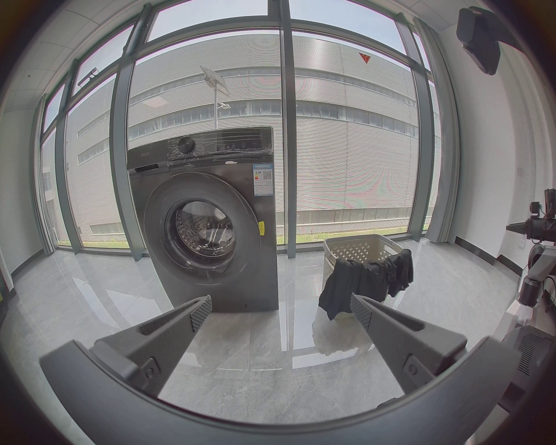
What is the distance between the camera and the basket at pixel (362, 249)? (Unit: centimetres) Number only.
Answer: 78.3
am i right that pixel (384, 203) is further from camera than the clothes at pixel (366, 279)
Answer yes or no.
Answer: Yes
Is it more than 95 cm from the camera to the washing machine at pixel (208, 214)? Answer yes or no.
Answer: No
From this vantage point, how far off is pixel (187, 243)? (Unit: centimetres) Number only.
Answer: 59.4
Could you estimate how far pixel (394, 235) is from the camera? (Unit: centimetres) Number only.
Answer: 140.5
